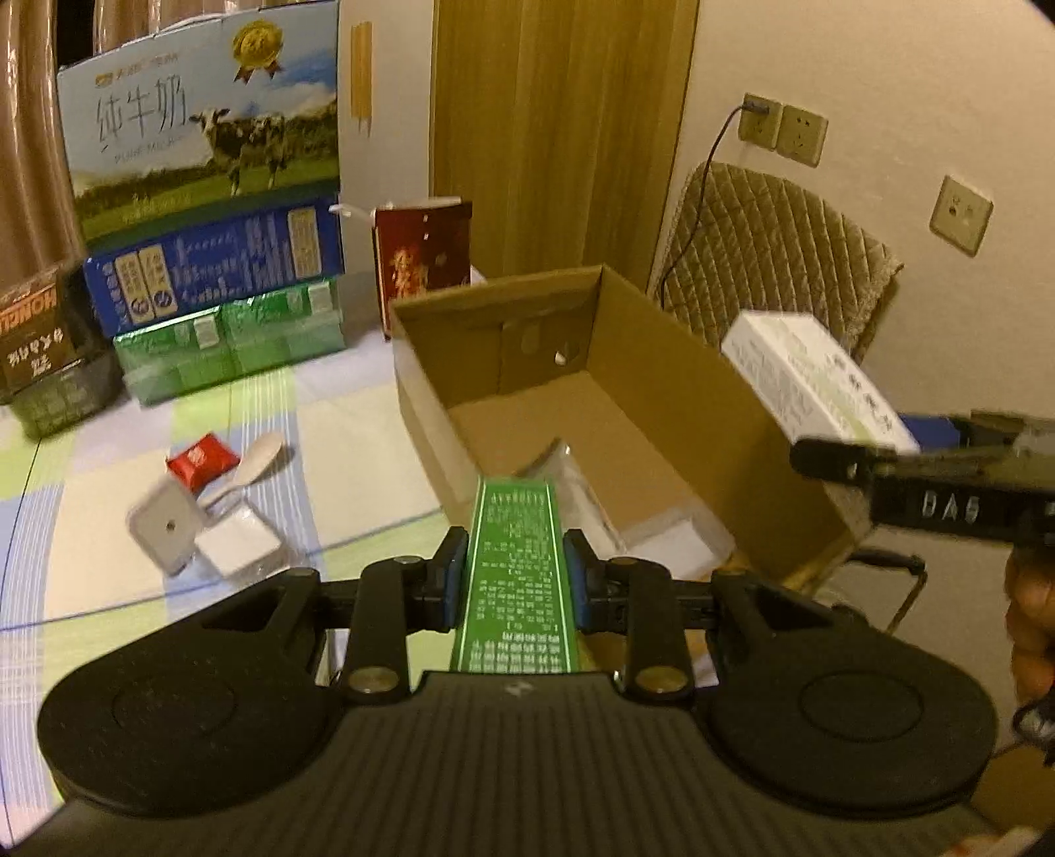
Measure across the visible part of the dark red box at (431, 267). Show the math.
Physical span ≈ 10.3 cm
Endpoints: (375, 271), (470, 265)
Span in the image = √((470 - 375)² + (271 - 265)²) = 95 px
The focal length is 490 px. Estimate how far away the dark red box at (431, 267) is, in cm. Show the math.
Distance = focal length × physical span / span in the image = 490 × 10.3 / 95 = 53.1 cm
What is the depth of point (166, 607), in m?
0.297
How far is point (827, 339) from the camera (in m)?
0.230
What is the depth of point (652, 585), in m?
0.092
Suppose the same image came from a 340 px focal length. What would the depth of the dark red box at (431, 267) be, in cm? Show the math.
Distance = focal length × physical span / span in the image = 340 × 10.3 / 95 = 36.9 cm
